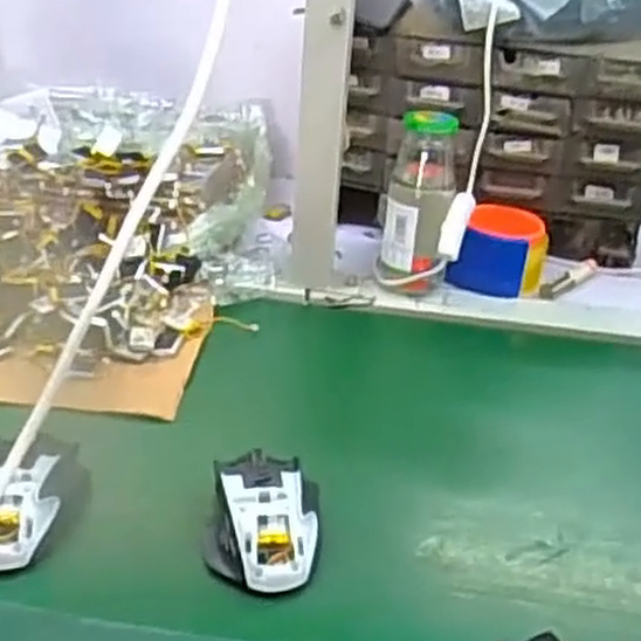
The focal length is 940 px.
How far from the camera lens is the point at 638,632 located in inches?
22.75

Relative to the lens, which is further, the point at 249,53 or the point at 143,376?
the point at 249,53

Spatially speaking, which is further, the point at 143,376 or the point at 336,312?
the point at 336,312

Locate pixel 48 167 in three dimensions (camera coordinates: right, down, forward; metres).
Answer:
(-0.263, -0.147, 0.902)

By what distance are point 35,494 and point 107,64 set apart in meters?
0.67

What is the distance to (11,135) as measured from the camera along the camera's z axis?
96.8 cm

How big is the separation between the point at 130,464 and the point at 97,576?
15.2 cm

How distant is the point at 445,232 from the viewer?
2.804 ft

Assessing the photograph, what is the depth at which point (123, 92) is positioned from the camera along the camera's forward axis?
1.11 meters

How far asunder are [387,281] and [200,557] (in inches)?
15.07

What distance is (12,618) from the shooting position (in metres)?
0.54

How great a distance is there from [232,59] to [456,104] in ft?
0.98

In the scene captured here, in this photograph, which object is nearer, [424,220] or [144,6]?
[424,220]

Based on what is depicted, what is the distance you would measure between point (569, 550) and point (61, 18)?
83.3cm

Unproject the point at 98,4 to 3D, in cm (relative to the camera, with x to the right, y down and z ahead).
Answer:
(-25.5, -36.4, 107.4)

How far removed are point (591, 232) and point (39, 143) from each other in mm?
587

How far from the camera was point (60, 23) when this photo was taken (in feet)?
3.58

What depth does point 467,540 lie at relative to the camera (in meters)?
0.61

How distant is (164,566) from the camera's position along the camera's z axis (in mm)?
584

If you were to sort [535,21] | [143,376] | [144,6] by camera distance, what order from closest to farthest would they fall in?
[143,376] < [535,21] < [144,6]

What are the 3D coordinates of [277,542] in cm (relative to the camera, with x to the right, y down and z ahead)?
(-2.6, 13.6, 57.6)

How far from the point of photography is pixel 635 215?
3.102ft

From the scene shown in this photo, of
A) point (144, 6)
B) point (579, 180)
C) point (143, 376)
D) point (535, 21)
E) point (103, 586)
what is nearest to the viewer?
point (103, 586)
